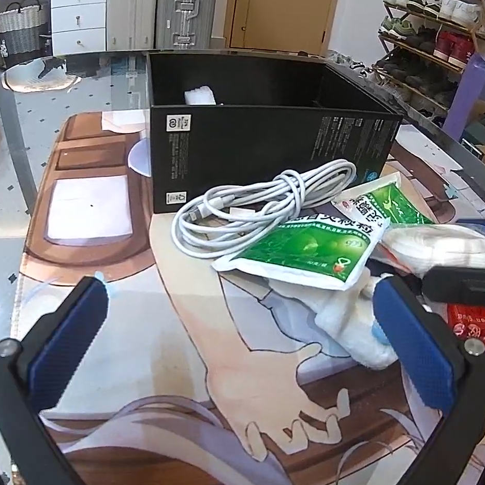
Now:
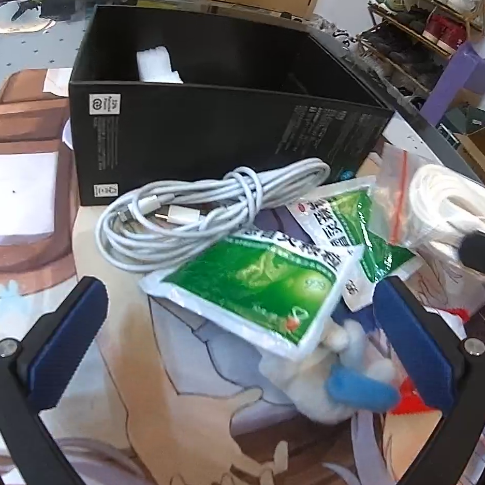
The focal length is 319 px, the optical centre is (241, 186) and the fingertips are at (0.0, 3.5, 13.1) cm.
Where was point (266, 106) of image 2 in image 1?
[300, 121]
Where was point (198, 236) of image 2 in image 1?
[258, 222]
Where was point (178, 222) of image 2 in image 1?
[238, 218]
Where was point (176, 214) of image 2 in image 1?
[235, 212]
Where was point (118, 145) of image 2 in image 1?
[188, 157]
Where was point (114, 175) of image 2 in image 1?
[183, 184]
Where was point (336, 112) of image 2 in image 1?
[355, 120]
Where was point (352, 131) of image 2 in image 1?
[370, 136]
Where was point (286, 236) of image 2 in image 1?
[328, 216]
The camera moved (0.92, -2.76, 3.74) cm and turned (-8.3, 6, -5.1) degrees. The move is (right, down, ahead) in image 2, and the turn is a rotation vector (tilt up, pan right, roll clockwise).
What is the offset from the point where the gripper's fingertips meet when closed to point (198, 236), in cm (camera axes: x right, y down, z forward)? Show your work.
In image 1: (258, 222)
Lens distortion: small
Without the rotation = (258, 222) rotated by (8.3, -6, 5.1) degrees = (223, 176)
Parallax in y = 176 - 236 = -60 px
Pixels from centre = 176 - 186 = -10 px
Depth = (focal length * move down - pixels from centre * move ahead) / parallax = (319 * (-2.76) - (-10) * 3.74) / (-60) = (-880.44 - (-37.4)) / (-60) = -843.04 / (-60) = 14.1 cm
Right of the camera = (x - centre x) * depth / focal length = (198 - 241) * 14.1 / 319 = -1.9 cm
Down from the camera = (y - centre y) * depth / focal length = (236 - 186) * 14.1 / 319 = 2.2 cm
From the fingertips = (right, down, depth) - fingertips = (-1.9, 2.2, 14.1) - (0.0, 3.5, 13.1) = (-1.9, -1.3, 1.0) cm
Between the fingers? maybe
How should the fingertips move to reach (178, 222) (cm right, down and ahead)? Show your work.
In image 1: (238, 218)
Lens distortion: small
Without the rotation = (238, 218) rotated by (8.3, -6, 5.1) degrees = (204, 170)
Parallax in y = 170 - 222 = -52 px
Pixels from centre = 170 - 186 = -16 px
Depth = (focal length * move down - pixels from centre * move ahead) / parallax = (319 * (-2.76) - (-16) * 3.74) / (-52) = (-880.44 - (-59.84)) / (-52) = -820.6 / (-52) = 15.8 cm
Right of the camera = (x - centre x) * depth / focal length = (178 - 241) * 15.8 / 319 = -3.1 cm
Down from the camera = (y - centre y) * depth / focal length = (222 - 186) * 15.8 / 319 = 1.8 cm
From the fingertips = (right, down, depth) - fingertips = (-3.1, 1.8, 15.8) - (0.0, 3.5, 13.1) = (-3.1, -1.7, 2.7) cm
Between the fingers? no
